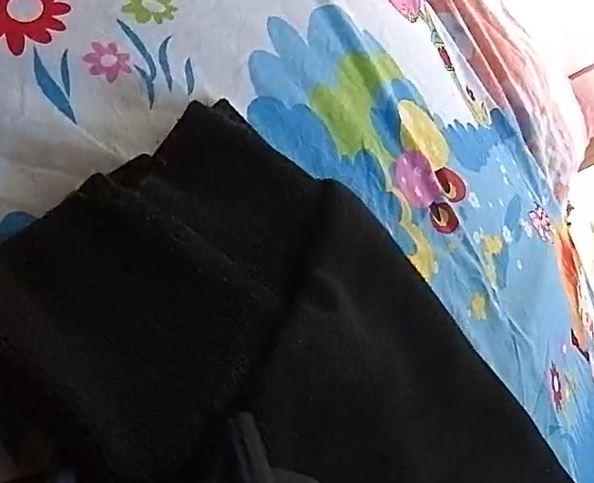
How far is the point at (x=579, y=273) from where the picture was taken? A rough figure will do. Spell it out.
Five hundred eighty-six millimetres.

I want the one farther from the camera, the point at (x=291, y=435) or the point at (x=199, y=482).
The point at (x=291, y=435).

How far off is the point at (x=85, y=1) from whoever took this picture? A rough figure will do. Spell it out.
One hundred ninety-three millimetres.

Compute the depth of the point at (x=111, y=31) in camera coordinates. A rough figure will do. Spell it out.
One hundred ninety-nine millimetres.

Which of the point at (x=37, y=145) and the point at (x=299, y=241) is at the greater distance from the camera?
The point at (x=299, y=241).

